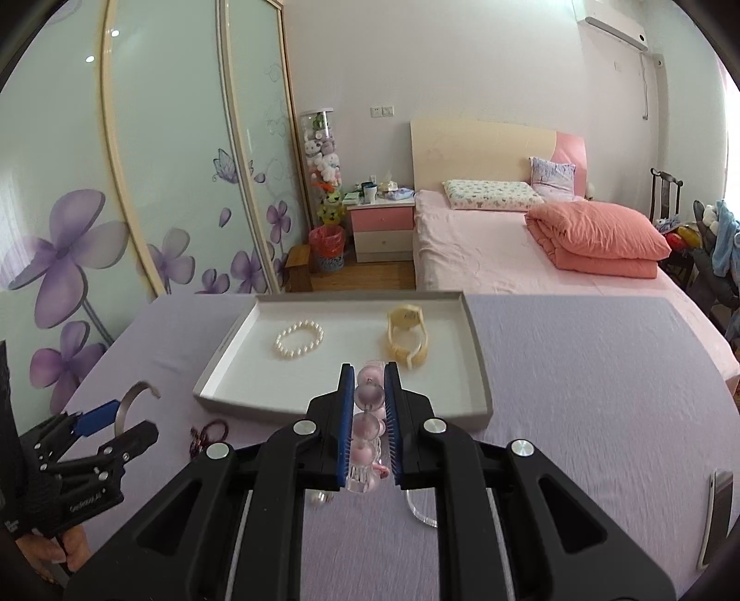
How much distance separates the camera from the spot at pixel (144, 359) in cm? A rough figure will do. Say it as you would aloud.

thirty-eight centimetres

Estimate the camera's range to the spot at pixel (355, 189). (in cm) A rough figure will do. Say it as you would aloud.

two hundred sixteen centimetres

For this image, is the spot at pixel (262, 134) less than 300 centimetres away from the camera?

yes

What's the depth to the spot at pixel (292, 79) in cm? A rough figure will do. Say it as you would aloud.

one hundred sixty-eight centimetres

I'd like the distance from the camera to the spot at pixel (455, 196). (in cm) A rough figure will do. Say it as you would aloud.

one hundred sixty-seven centimetres

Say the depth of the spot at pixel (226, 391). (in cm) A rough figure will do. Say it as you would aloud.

thirty-two centimetres

